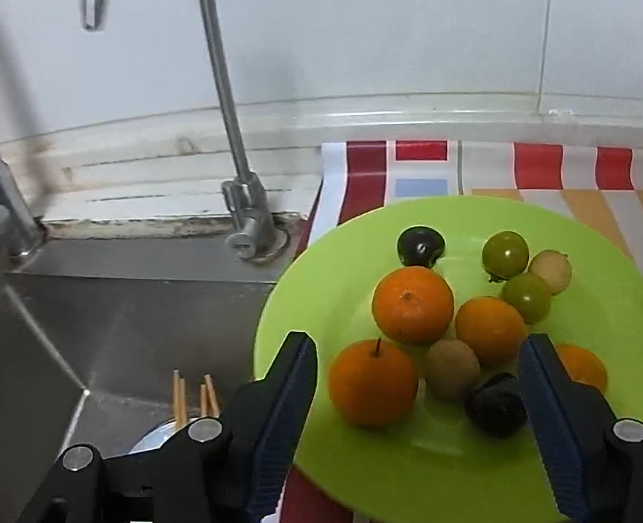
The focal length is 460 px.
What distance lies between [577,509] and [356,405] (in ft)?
0.424

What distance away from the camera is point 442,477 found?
0.569 ft

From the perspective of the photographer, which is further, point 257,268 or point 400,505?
point 257,268

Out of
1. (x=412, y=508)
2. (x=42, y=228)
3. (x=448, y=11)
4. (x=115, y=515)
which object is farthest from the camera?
(x=42, y=228)

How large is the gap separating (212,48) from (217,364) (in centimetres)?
18.8

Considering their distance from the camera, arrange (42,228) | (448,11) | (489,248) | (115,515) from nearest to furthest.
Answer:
(115,515) → (489,248) → (448,11) → (42,228)

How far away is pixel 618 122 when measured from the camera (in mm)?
308

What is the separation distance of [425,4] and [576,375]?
268 millimetres

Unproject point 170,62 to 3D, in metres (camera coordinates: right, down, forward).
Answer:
(-0.137, -0.165, 0.354)

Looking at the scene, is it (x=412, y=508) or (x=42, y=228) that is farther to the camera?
(x=42, y=228)

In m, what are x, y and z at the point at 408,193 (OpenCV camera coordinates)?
(0.066, -0.052, 0.344)

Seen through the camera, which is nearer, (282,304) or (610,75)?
(282,304)

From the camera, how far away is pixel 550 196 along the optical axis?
31.5 cm

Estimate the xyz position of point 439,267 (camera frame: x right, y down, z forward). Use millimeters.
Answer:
(72, 4, 274)

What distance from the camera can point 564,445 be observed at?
7.4 cm

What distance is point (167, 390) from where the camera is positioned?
27.0 cm

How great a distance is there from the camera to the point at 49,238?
41.0cm

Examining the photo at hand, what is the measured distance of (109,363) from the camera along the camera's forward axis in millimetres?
292

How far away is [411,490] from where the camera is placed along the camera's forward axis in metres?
0.169

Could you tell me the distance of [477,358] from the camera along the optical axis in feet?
0.673

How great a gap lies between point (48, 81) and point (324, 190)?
311mm

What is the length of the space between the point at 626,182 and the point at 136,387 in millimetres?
400

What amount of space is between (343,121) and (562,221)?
186 millimetres
